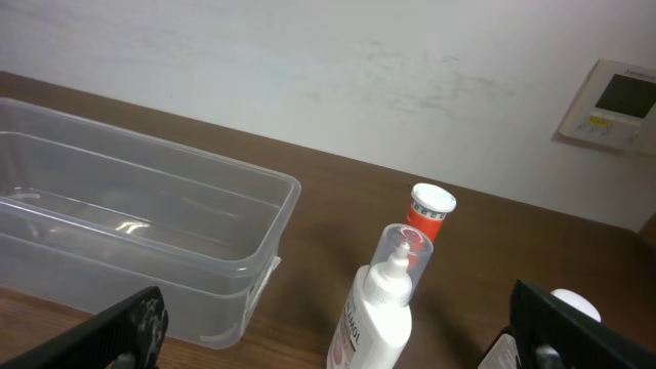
Robot, is the container seen at [135, 211] under 6 in from your finger tips? No.
how much further forward from fingertips to the white plastic bottle seen at [374, 327]
I need it in inches. 2.7 in.
The white plastic bottle seen at [374, 327]: how far above or below the gripper axis, as the wrist camera sees it in inches? Down 3.3 in.
Horizontally speaking, is the white plastic bottle seen at [374, 327] right of the tool tip? Yes.
